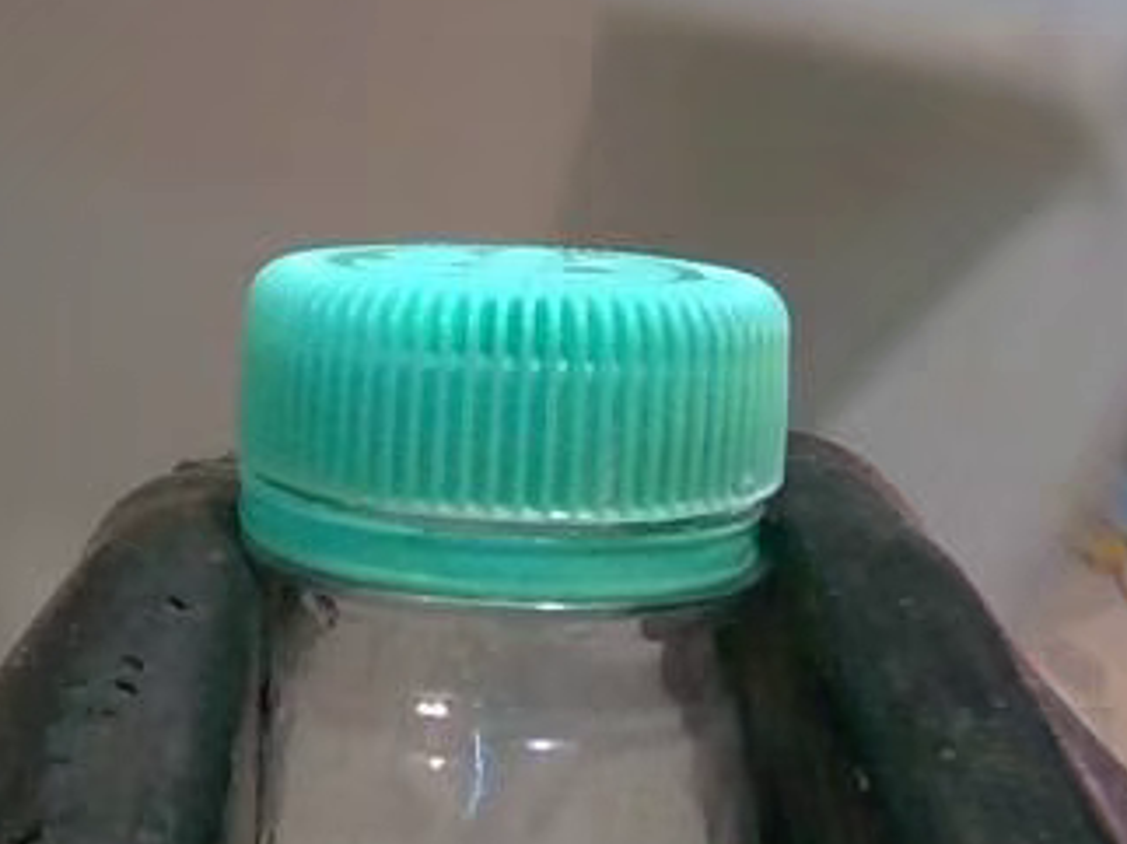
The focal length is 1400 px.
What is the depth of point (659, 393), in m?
0.07
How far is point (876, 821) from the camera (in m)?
0.06
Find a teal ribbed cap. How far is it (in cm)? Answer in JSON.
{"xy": [502, 425], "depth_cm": 7.3}
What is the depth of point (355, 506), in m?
0.08
